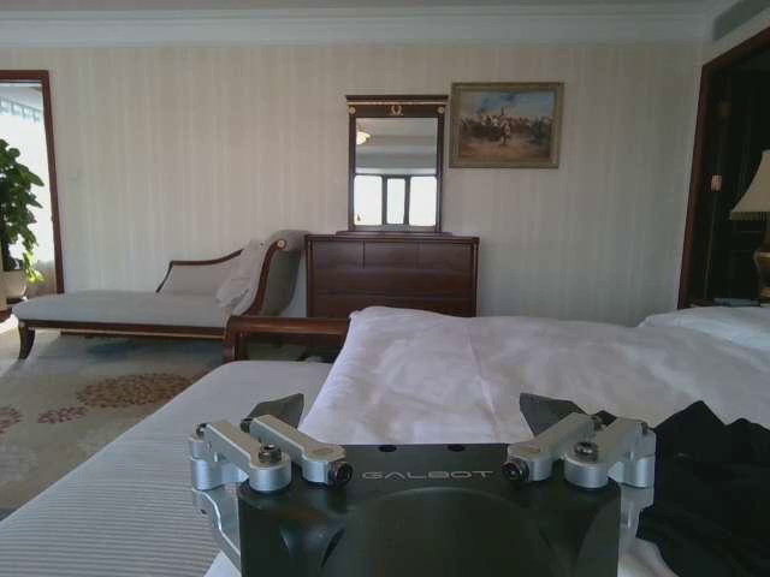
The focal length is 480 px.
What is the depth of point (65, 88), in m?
3.525
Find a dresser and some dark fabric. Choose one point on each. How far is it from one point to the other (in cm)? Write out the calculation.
Dresser: at (359, 271), depth ≈ 310.6 cm
Dark fabric: at (706, 522), depth ≈ 41.4 cm
Offset in the image plane ≈ 58.1 cm
Depth offset = 310.6 - 41.4 = 269.2 cm
Straight-line distance = √(offset in the image plane² + depth offset²) = √(58.1² + 269.2²) = 275.4 cm
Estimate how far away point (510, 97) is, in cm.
335.7
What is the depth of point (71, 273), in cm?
370.5
